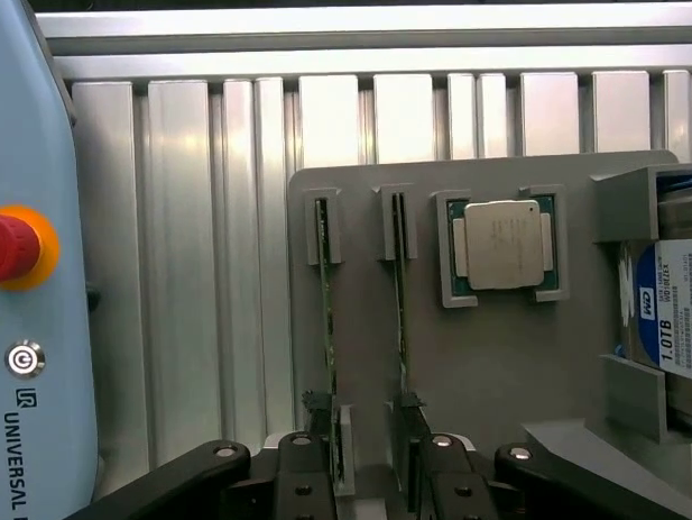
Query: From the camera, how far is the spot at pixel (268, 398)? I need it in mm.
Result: 236 millimeters
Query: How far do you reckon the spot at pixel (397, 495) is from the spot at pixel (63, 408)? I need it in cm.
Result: 16.9 centimeters
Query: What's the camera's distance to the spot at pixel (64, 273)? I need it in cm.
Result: 19.6 centimeters
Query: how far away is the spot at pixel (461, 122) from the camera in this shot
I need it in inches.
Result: 9.4 inches
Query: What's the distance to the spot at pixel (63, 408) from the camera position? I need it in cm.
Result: 19.7 centimeters
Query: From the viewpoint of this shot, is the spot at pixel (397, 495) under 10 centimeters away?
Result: No
